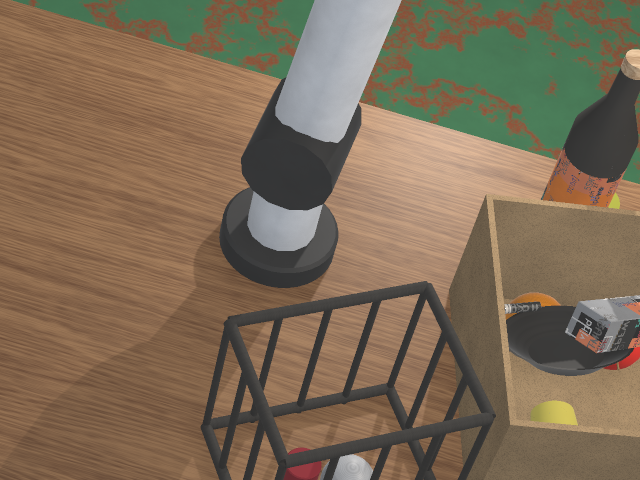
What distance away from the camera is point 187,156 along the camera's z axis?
6.444ft

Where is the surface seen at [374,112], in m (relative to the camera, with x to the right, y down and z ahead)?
(0.069, -0.161, 2.070)

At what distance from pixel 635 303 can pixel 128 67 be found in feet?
2.34

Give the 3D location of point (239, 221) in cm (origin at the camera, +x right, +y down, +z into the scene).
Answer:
(-9.2, -2.1, 186.6)

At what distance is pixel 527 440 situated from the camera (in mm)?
1603

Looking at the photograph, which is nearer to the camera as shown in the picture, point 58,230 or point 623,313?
point 623,313

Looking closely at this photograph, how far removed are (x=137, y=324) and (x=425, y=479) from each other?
356mm

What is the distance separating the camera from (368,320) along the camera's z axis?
1.66 m

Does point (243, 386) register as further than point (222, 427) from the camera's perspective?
No

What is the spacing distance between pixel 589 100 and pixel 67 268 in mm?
1590

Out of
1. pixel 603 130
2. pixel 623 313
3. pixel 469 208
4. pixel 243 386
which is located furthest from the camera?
pixel 469 208

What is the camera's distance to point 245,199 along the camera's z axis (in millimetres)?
1889

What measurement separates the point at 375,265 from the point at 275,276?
0.13m

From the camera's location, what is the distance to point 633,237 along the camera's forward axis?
1.82m

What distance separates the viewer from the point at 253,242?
1850 millimetres

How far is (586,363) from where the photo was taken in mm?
1734

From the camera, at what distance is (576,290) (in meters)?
1.90
